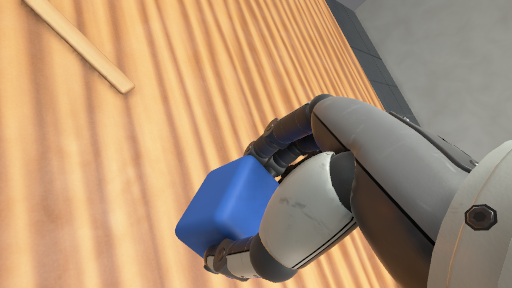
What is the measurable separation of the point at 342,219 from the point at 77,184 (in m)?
0.283

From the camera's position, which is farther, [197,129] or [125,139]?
[197,129]

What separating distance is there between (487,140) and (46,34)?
5249 mm

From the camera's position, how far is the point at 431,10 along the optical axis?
443.1cm

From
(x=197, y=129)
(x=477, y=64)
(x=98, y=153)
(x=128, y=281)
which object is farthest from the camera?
(x=477, y=64)

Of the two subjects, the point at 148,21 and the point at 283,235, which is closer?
the point at 283,235

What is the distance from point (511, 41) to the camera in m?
3.775

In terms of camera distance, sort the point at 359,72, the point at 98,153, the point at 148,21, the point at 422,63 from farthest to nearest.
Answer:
the point at 422,63
the point at 359,72
the point at 148,21
the point at 98,153

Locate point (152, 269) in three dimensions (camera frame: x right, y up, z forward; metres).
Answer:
(-0.107, -0.130, 0.277)

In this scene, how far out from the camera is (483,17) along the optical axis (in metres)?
3.973

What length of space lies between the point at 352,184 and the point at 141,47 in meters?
0.412

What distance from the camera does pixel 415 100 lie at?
467.3 centimetres

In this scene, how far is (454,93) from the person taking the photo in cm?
427.3

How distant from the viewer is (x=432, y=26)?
174.54 inches

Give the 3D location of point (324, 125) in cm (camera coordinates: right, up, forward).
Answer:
(2.4, 0.7, 9.5)

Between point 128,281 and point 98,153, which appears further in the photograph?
point 98,153

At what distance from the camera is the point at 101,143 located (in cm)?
30.2

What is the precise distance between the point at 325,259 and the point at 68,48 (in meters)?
0.475

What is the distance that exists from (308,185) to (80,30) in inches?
15.65

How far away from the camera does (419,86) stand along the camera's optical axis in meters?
4.617

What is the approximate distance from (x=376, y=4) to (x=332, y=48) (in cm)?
514.0

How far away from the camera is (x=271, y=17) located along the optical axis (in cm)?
72.4

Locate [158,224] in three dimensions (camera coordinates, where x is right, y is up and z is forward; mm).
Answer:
(-110, -90, 301)
